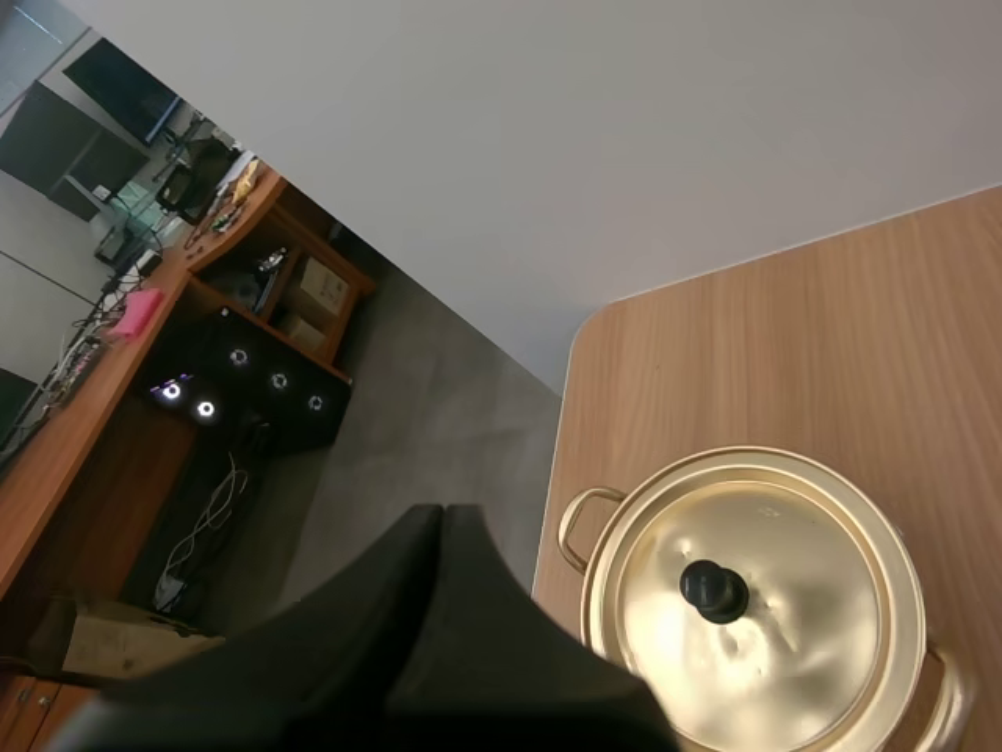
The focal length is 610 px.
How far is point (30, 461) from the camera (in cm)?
207.5
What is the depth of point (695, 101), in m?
0.39
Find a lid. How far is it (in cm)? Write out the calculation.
Pixel: (753, 586)
Endpoints: (586, 600), (919, 600)
Apparent span = 919 - 586 = 333 px
Actual span: about 17.5 cm
Distance = focal length * actual span / apparent span = 610 * 17.5 / 333 = 32.1 cm
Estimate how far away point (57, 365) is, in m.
2.64
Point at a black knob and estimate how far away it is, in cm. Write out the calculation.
Pixel: (714, 588)
Endpoints: (689, 564), (739, 614)
Apparent span = sqrt((739 - 689)^2 + (614 - 564)^2) = 71 px
Actual span: about 3.2 cm
Distance = focal length * actual span / apparent span = 610 * 3.2 / 71 = 27.5 cm
